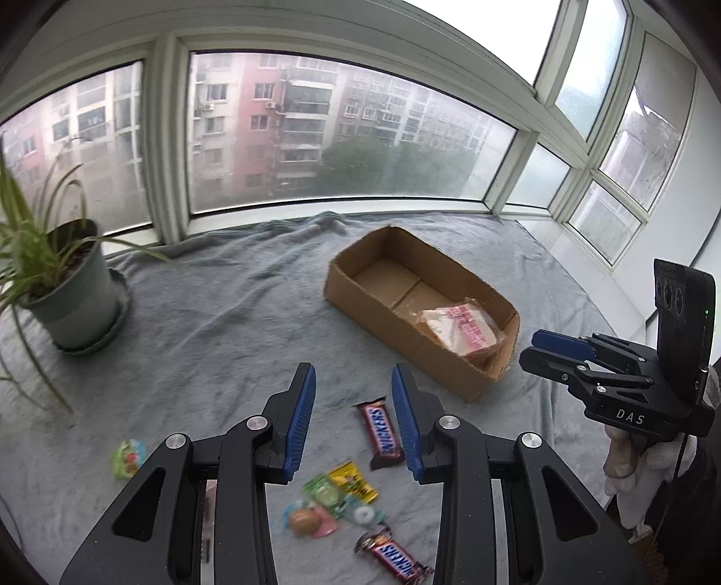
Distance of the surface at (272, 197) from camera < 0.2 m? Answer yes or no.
No

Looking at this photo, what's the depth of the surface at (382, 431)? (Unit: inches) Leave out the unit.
9.9

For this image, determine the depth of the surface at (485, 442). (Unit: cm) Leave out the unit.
6.3

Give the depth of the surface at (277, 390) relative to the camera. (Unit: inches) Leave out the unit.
10.8

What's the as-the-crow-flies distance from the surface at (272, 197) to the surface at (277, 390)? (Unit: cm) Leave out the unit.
34.8

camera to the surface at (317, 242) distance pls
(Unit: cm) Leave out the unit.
46.1

